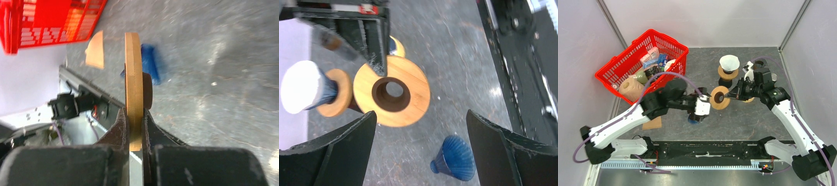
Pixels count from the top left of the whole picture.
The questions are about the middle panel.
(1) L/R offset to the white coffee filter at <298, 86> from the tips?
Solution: The horizontal offset in the image from the tool tip to the white coffee filter at <298, 86> is 0.253 meters left.
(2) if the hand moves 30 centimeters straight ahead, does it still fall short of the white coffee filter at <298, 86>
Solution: no
